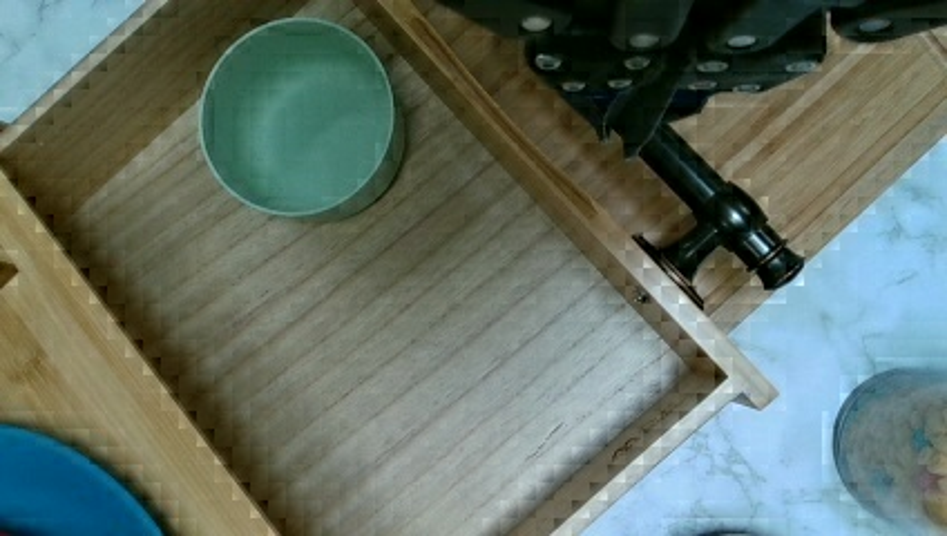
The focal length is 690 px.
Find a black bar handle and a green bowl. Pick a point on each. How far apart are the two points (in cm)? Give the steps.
Black bar handle: pixel (715, 219), depth ≈ 34.9 cm
Green bowl: pixel (300, 119), depth ≈ 43.0 cm
Difference across the image ≈ 24.1 cm
Depth difference = 43.0 − 34.9 = 8.1 cm
Distance = √(difference across the image² + depth difference²) = √(24.1² + 8.1²) = 25.4 cm
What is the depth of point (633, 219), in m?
0.423
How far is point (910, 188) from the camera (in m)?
0.428
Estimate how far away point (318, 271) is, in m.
0.429
